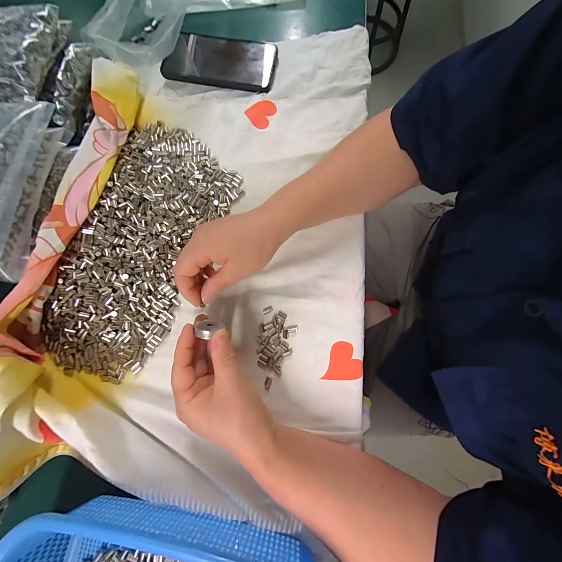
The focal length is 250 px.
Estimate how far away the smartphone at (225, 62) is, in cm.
37.1
